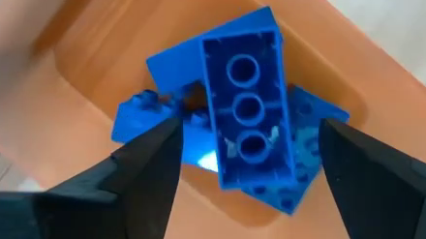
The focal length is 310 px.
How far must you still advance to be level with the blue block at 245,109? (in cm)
2.1 centimetres

